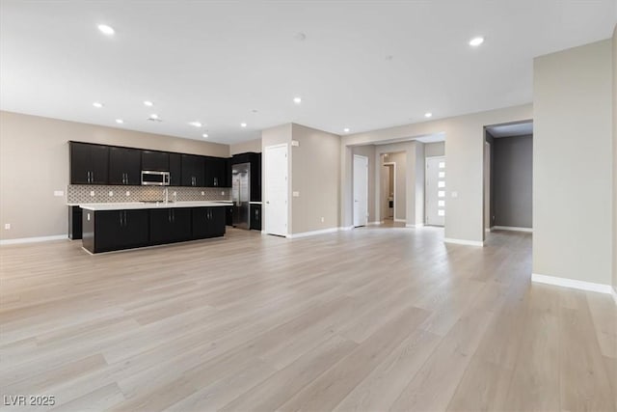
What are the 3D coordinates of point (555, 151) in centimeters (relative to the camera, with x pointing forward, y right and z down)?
(335, 298, -65)

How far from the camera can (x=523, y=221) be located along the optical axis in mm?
8188

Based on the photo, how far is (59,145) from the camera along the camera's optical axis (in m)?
6.69

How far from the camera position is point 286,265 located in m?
4.25

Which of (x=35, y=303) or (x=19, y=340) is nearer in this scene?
(x=19, y=340)

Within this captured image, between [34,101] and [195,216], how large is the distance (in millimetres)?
3687

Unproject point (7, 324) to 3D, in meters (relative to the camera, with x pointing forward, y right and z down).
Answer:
(2.30, -2.49, 0.98)

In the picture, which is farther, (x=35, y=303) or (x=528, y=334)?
(x=35, y=303)

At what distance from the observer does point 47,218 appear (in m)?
6.57

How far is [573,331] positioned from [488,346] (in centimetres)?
86

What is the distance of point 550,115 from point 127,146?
9.11 m

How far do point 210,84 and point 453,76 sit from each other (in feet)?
12.4

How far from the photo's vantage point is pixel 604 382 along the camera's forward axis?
160 centimetres

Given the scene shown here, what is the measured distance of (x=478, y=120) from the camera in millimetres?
5961

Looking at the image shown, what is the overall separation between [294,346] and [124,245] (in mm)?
4866

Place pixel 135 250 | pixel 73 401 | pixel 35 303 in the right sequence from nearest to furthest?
pixel 73 401, pixel 35 303, pixel 135 250

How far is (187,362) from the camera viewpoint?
1797 mm

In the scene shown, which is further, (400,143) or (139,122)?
(400,143)

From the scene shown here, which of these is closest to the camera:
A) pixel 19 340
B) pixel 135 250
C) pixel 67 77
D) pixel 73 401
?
pixel 73 401

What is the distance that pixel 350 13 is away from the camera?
2736 millimetres

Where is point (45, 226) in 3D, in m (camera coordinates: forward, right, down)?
(6.55, -6.19, 0.48)

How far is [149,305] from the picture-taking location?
271cm

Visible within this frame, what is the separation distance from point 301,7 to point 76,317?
137 inches
